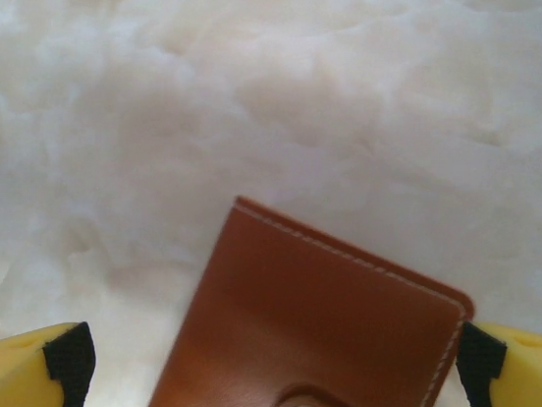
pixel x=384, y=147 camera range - 0.124 meters
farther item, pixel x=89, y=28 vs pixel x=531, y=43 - pixel x=89, y=28
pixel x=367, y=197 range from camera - 0.124 meters
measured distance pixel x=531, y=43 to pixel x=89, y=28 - 0.154 meters
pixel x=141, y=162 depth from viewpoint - 0.139 meters
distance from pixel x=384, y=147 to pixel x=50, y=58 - 0.130 meters
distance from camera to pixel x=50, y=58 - 0.148 meters
